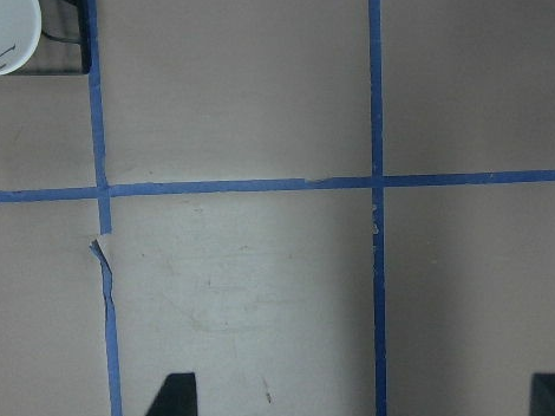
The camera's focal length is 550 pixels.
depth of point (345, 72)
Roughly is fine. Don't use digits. eighteen inches
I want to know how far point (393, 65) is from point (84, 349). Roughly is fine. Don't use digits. fifteen inches
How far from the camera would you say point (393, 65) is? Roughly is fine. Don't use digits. eighteen inches
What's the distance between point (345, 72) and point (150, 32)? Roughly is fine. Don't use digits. seven inches
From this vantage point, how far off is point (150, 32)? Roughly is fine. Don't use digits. nineteen inches
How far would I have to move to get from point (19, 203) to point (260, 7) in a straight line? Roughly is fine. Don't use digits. eleven inches
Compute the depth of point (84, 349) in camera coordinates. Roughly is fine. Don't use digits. twenty inches
